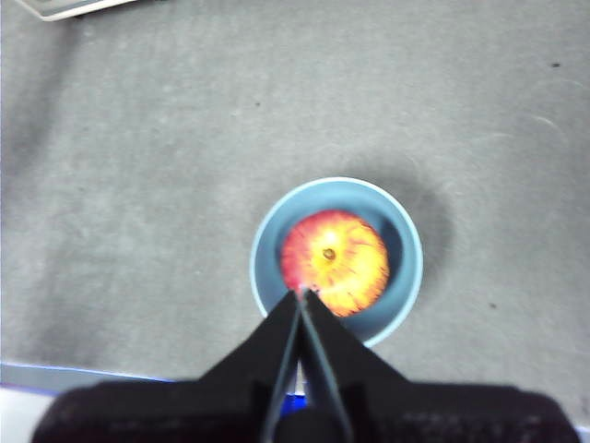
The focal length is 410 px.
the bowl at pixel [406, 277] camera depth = 28.6 cm
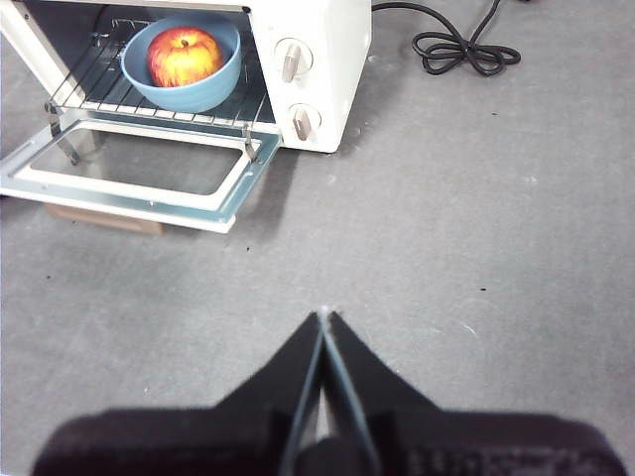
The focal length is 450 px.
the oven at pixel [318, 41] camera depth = 39.1 cm
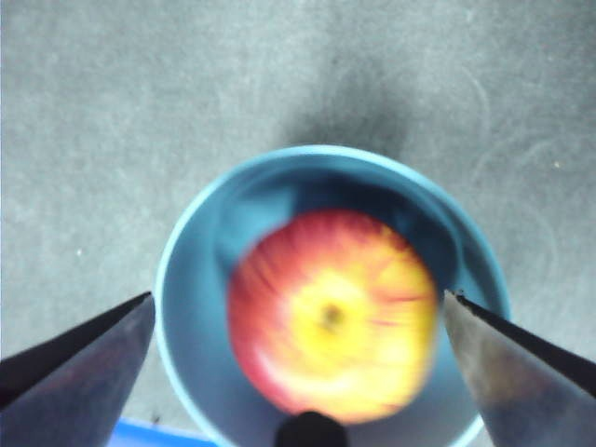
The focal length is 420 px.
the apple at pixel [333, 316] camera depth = 13.0 cm
